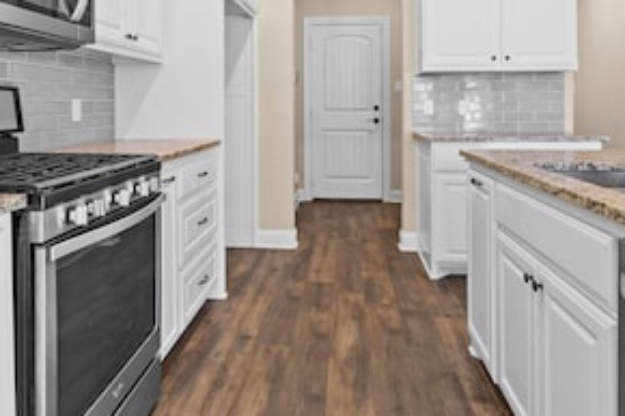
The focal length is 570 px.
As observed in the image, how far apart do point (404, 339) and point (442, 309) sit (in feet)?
1.62

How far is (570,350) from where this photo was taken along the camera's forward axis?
1.37m

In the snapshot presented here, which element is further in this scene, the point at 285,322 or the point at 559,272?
the point at 285,322

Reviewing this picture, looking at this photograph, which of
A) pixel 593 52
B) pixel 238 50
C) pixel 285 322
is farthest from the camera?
pixel 593 52

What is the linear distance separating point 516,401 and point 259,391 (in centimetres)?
93

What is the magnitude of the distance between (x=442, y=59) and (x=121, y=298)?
2894mm

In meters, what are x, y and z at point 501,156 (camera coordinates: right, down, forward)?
(0.72, -0.21, 2.14)

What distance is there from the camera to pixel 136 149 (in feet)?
8.17

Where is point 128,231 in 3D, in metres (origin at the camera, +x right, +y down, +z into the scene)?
(-0.56, 0.06, 1.76)

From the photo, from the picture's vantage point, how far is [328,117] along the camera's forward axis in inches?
257

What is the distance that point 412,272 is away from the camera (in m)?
3.81

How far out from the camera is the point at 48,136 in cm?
249

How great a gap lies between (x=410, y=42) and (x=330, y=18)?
2.32 meters

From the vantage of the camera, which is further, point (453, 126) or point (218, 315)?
point (453, 126)

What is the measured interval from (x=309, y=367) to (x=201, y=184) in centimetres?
102

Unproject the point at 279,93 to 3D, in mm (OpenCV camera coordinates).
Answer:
(-264, -922, 4390)

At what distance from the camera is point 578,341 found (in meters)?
1.32

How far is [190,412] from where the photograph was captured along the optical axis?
6.97 ft

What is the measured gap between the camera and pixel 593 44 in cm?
587

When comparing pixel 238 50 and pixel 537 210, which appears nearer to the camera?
pixel 537 210

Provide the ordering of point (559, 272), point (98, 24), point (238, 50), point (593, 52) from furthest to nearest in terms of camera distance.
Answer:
point (593, 52), point (238, 50), point (98, 24), point (559, 272)

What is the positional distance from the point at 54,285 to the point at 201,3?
6.95 feet

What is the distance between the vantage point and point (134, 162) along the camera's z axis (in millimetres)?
1804
